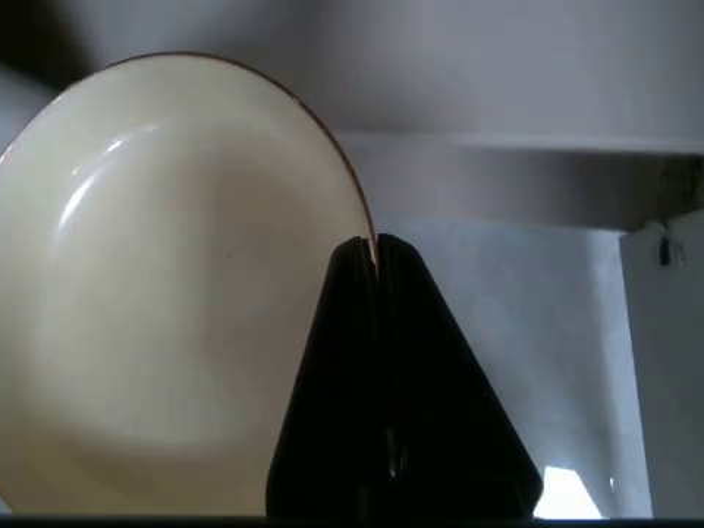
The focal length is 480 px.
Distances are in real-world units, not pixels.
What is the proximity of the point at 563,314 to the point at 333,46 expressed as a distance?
52.1 cm

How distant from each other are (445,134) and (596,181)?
0.351m

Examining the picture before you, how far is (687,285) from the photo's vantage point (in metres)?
0.410

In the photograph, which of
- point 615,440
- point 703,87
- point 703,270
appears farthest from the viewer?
point 615,440

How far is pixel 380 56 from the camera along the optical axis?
298 millimetres

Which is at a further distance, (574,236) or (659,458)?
(574,236)

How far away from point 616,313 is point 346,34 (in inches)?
21.69

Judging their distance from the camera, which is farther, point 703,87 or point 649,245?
point 649,245

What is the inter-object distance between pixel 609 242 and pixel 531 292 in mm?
125

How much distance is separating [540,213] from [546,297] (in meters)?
0.152

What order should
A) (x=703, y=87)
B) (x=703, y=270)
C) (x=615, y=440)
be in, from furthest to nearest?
(x=615, y=440) → (x=703, y=270) → (x=703, y=87)

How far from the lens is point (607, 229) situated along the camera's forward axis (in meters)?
0.565

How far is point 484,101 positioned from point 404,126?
0.050 meters

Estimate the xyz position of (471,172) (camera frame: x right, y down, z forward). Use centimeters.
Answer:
(14.8, -11.4, 59.7)

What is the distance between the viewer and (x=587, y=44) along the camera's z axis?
272mm

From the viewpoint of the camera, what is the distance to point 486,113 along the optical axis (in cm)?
29.0

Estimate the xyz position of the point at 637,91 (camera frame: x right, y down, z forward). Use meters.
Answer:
(0.160, -0.097, 0.271)

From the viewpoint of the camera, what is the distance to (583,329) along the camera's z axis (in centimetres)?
66.4

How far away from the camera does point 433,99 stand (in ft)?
0.970

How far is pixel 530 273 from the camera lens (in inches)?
26.99

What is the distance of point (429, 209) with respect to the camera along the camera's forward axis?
61.1 cm

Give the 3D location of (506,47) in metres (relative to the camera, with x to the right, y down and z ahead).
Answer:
(0.090, -0.127, 0.281)
